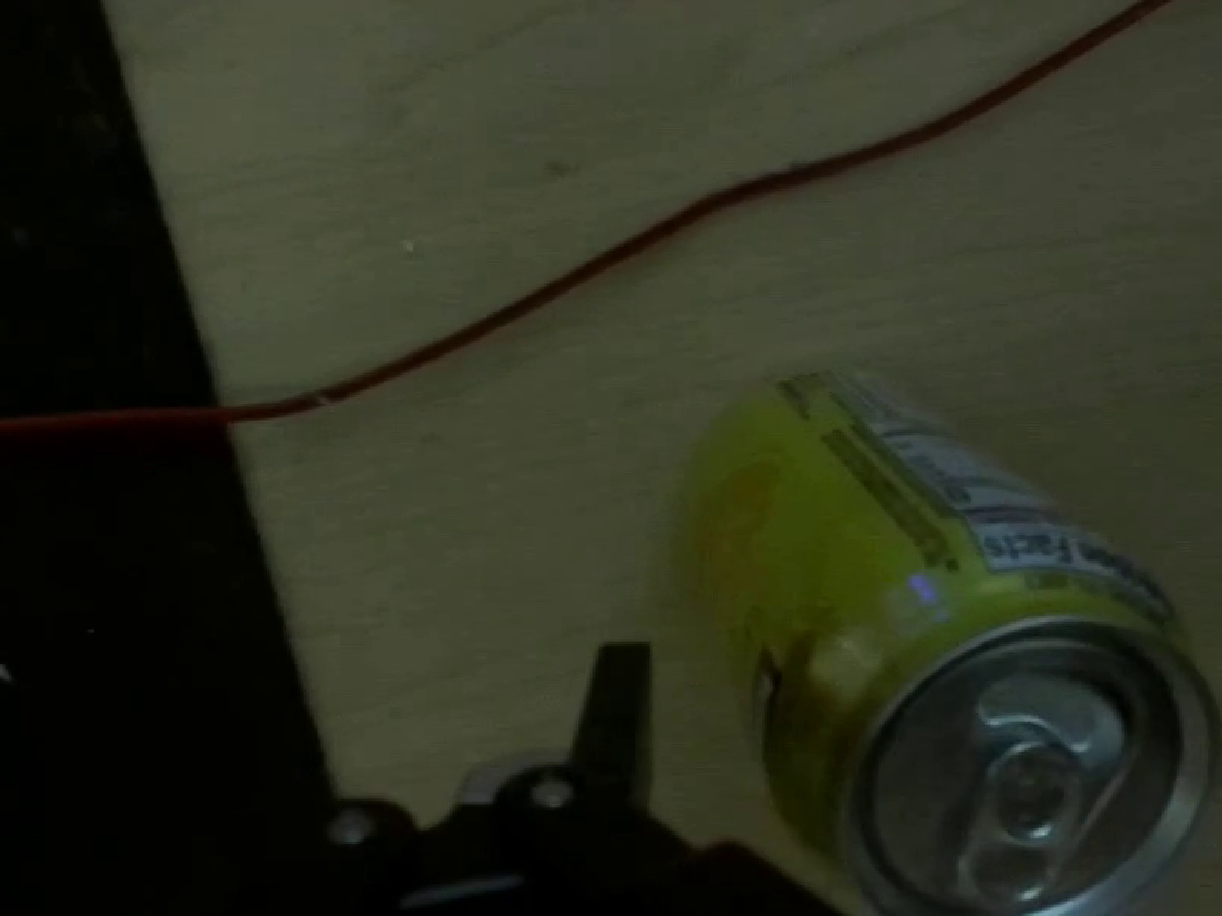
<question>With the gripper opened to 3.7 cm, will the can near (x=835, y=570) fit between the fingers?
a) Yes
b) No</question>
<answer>b</answer>
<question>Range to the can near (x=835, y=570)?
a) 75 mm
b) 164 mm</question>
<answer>b</answer>
